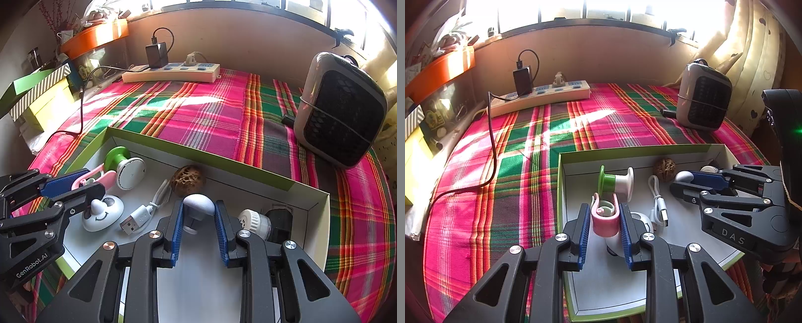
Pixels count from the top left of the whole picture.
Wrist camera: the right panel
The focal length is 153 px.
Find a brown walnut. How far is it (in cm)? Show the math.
Location: (664, 170)
Opposite edges: (664, 157), (664, 182)
Size in the image = 182 - 157 = 25 px
Actual size: about 2.8 cm
Distance from the camera = focal length * actual size / size in the image = 153 * 2.8 / 25 = 17.1 cm
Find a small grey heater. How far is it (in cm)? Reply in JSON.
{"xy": [703, 97], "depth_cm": 21.0}
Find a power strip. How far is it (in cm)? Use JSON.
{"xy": [544, 96], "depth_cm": 29.1}
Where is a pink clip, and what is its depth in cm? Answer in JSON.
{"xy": [605, 221], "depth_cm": 10.2}
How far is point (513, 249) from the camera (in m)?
0.062
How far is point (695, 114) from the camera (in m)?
0.236
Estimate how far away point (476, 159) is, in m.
0.185
